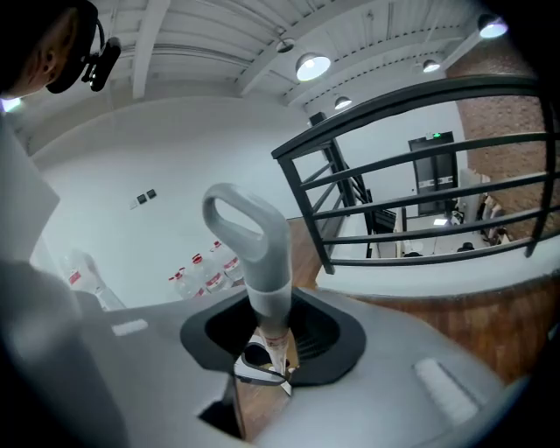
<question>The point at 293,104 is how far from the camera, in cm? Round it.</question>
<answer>357 cm</answer>
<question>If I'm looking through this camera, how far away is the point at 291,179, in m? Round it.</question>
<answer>0.67 m</answer>
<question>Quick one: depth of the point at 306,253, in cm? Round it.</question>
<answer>140 cm</answer>
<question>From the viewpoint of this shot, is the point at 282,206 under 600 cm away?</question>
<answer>Yes</answer>
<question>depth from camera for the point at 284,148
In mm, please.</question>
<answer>594 mm</answer>
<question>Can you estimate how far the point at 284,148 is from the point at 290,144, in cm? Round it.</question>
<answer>4 cm</answer>
